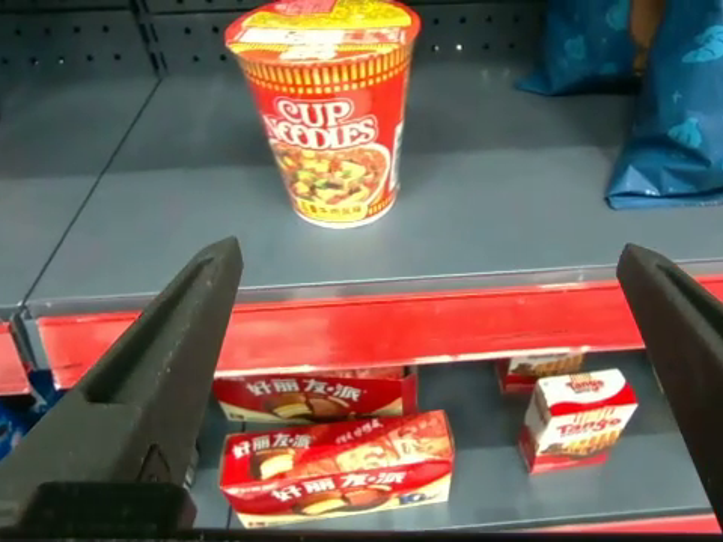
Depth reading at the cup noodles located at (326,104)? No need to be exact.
Roughly 244 millimetres from the viewpoint.
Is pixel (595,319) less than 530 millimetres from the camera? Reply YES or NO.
YES
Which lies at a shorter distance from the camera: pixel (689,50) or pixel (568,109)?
pixel (689,50)
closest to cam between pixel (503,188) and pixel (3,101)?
The closer one is pixel (503,188).
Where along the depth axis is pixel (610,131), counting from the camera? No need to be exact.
I'd say 366 millimetres.
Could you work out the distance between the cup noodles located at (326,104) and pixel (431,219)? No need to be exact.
It's about 99 millimetres.
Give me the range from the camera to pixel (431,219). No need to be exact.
It's about 305 millimetres away.
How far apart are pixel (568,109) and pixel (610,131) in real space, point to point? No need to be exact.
It comes to 46 millimetres.
